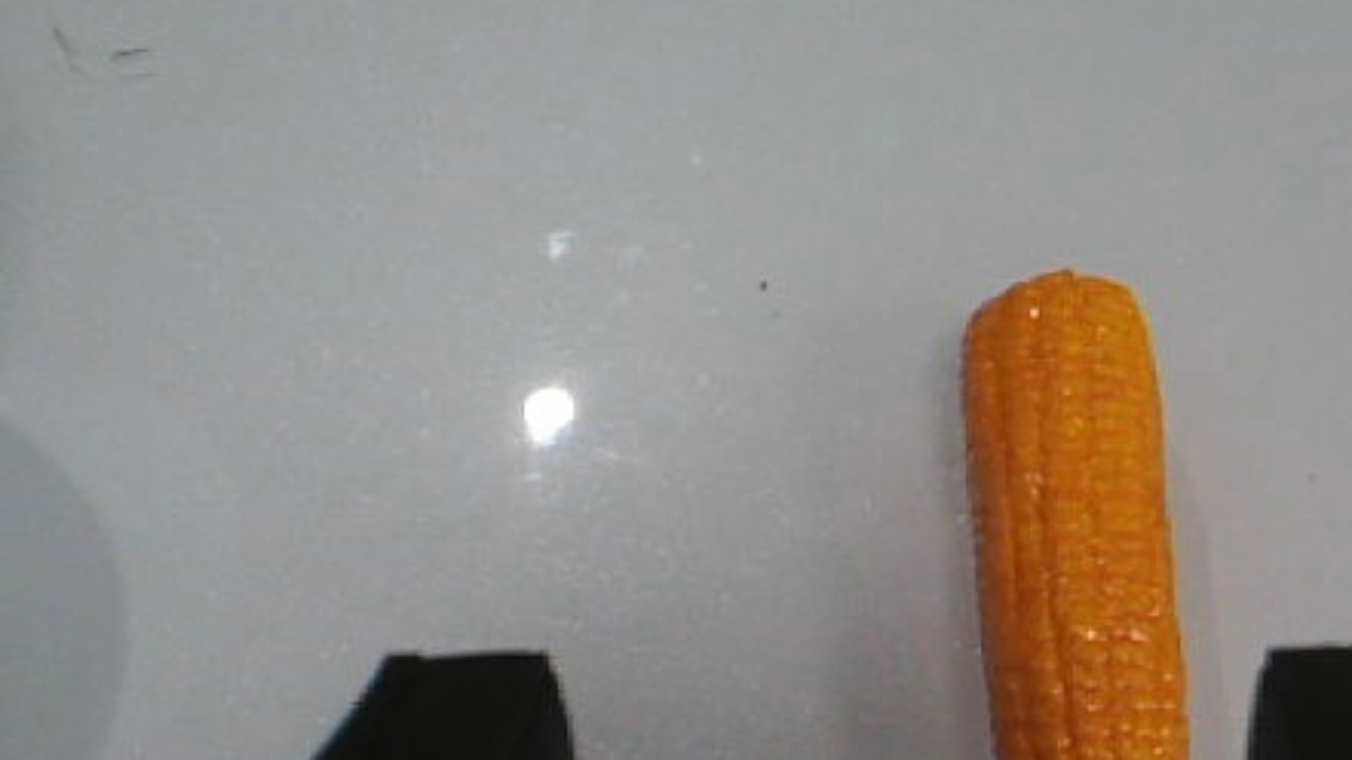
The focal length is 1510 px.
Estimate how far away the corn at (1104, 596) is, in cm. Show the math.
True size ≈ 3.9 cm
Endpoints: (981, 607), (1176, 591)
Apparent size = √((1176 − 981)² + (607 − 591)²) = 196 px
Depth = focal length × true size / apparent size = 1510 × 3.9 / 196 = 30.0 cm
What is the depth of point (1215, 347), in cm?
37.1
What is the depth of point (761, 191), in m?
0.402
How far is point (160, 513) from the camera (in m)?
0.356
